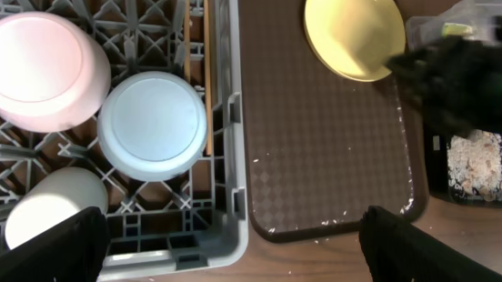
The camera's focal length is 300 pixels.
Prompt: Along the approach vector, what's the offset from the TCP to the cup @ <41, 71>, in cm? Roughly is fine.
Response: 18 cm

Prompt: how much do we shift the wrist sideways to center the fingers on the cup @ <41, 71>
In cm, please. Roughly is fine.
Response: 17 cm left

